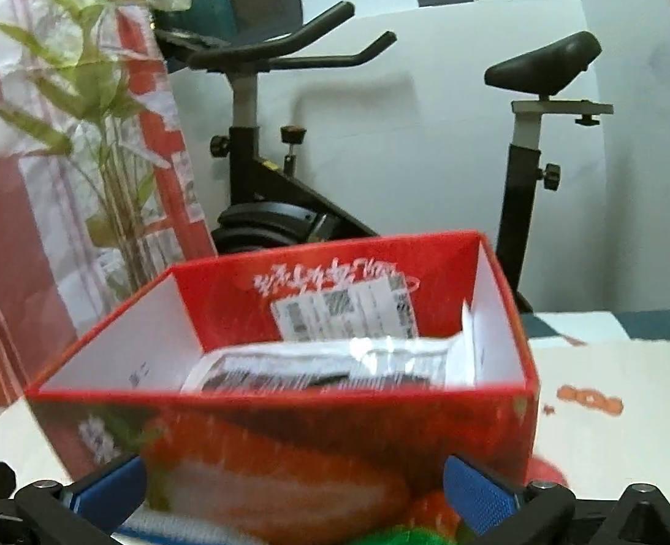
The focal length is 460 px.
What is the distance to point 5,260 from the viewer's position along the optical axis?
493mm

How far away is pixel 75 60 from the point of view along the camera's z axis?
605mm

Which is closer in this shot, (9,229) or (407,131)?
(9,229)

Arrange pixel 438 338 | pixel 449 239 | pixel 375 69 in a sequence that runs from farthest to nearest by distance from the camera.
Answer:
pixel 375 69, pixel 438 338, pixel 449 239

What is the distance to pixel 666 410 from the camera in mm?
292

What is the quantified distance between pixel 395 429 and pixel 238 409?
0.073 meters

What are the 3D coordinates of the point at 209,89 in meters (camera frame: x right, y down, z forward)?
(-0.334, -0.518, 1.172)

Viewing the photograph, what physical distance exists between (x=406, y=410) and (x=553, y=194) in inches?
41.86

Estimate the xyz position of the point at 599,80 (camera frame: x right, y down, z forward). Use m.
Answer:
(0.639, -0.488, 0.905)

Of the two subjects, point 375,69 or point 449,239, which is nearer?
point 449,239

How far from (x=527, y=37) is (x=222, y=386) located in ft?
3.443

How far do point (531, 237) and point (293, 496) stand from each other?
1.071m

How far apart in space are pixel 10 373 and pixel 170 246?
39.4cm

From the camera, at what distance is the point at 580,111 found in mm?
734

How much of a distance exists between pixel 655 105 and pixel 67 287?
0.987 meters

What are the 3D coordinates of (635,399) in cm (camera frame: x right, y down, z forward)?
(25.6, 9.4, 31.4)

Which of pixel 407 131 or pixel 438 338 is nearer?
pixel 438 338

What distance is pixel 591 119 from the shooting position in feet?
2.423

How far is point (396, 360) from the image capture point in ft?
1.237

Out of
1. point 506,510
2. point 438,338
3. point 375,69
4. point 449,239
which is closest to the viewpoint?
point 506,510

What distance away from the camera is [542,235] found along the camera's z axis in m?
1.112

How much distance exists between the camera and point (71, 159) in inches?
24.03

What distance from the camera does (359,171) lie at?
1.189 metres
